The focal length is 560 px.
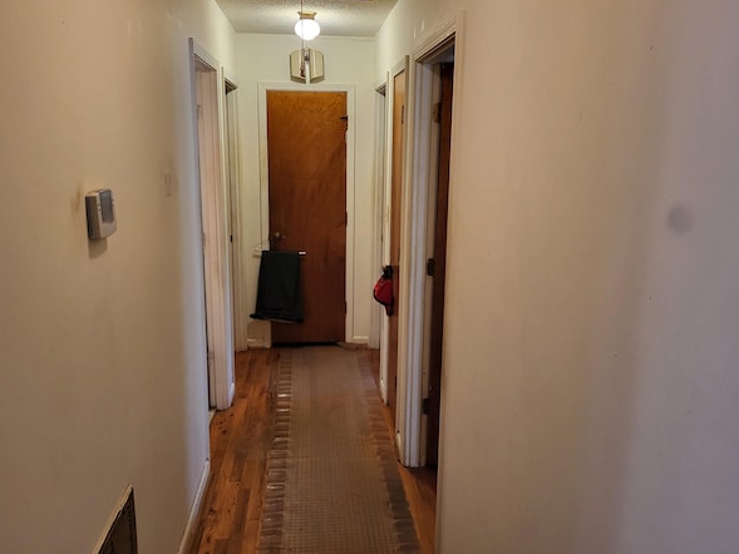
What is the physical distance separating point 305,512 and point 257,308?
2.16 meters

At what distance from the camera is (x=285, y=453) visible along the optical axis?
3.06m

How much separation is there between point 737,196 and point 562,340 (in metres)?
0.48

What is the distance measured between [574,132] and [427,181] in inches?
62.0

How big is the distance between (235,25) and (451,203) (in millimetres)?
2643

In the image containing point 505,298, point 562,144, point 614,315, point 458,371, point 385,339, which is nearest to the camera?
point 614,315

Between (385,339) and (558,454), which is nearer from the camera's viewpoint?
(558,454)

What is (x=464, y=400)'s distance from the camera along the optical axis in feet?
5.86

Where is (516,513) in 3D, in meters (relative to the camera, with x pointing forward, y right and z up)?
(1.38, 0.36, -0.58)

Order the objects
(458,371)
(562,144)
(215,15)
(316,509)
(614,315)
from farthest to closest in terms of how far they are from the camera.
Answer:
(215,15) > (316,509) > (458,371) > (562,144) > (614,315)

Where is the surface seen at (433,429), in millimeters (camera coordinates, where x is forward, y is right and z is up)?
(2928, 332, -792)

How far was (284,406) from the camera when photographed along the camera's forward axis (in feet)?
11.8

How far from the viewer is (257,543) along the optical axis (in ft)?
7.74

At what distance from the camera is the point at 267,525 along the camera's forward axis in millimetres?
2470

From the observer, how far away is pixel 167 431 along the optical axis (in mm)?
1996

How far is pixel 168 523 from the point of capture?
200 cm

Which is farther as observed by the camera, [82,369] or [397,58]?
[397,58]

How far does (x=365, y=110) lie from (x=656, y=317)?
3.72 m

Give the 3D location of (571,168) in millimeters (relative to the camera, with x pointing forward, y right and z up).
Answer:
(1069, 381, 205)

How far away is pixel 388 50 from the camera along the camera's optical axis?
11.3ft

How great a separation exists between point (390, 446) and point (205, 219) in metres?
1.68

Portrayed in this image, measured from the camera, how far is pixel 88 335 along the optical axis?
1227 mm

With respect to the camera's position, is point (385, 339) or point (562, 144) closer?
point (562, 144)
